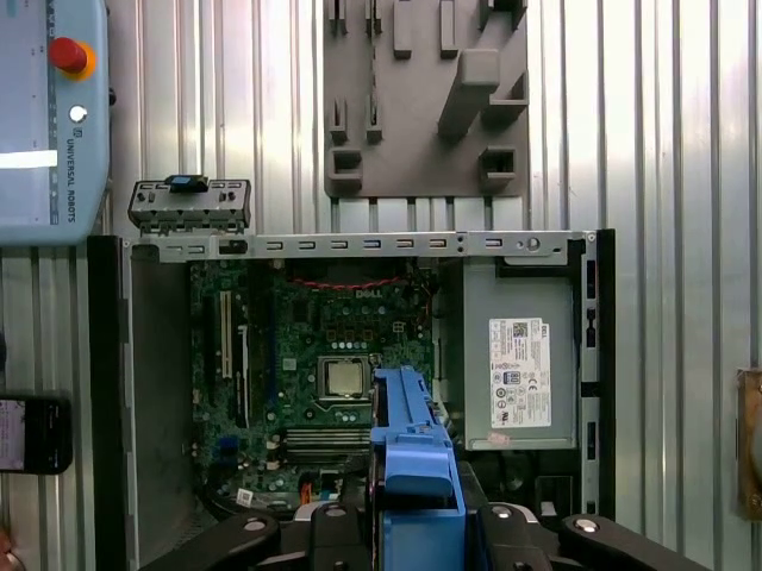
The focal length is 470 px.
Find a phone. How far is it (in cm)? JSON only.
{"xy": [36, 422], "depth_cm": 47.8}
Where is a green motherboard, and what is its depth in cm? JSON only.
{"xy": [292, 336], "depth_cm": 47.3}
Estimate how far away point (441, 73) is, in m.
0.476
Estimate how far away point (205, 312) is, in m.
0.470
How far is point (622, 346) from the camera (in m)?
0.491
